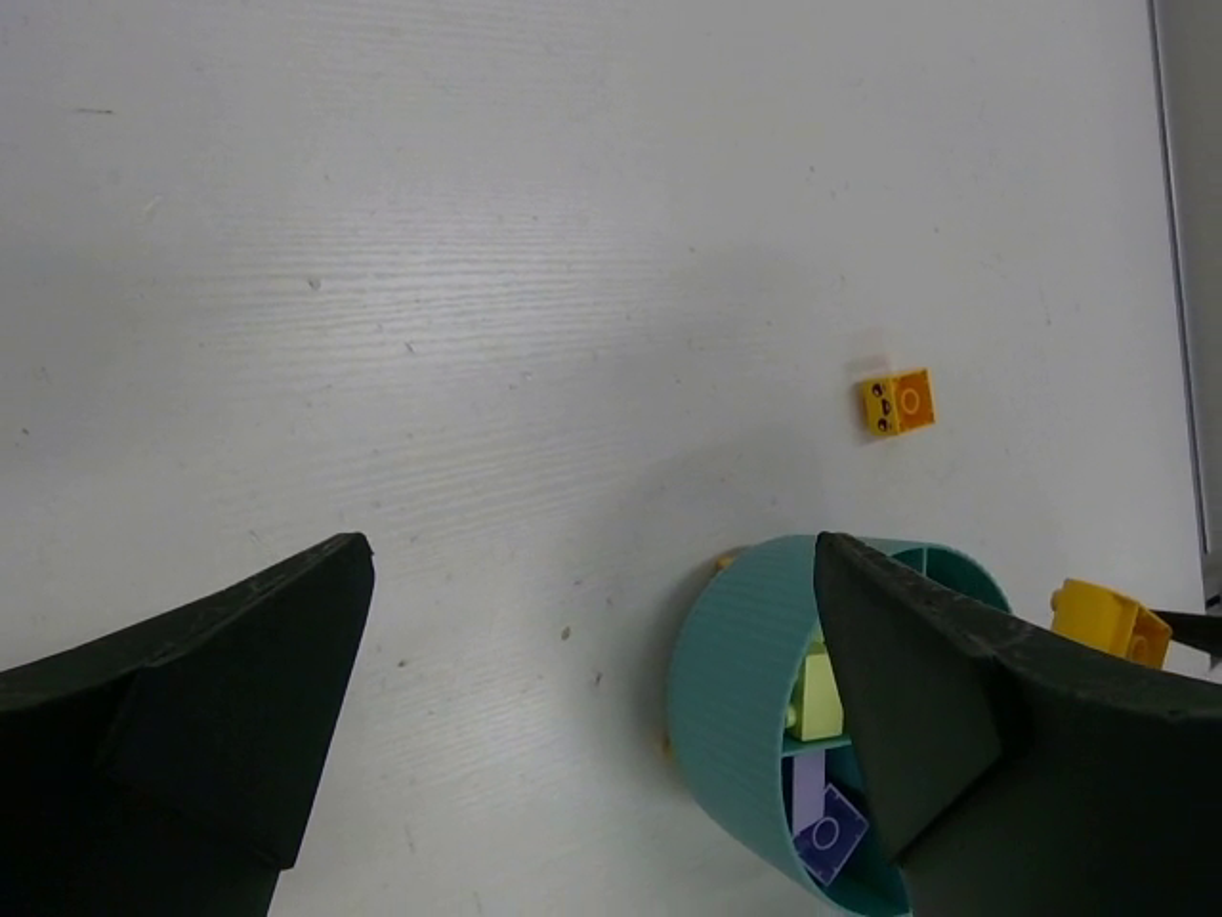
**narrower than 0.06 m, the small orange lego at (898, 402)?**
yes

**Along the viewing direction, how far away is the small orange lego at (898, 402)? Measure in m.**
0.398

**need distance the small orange lego at (898, 402) to the round teal dish at (749, 631)
Measure in m.**
0.176

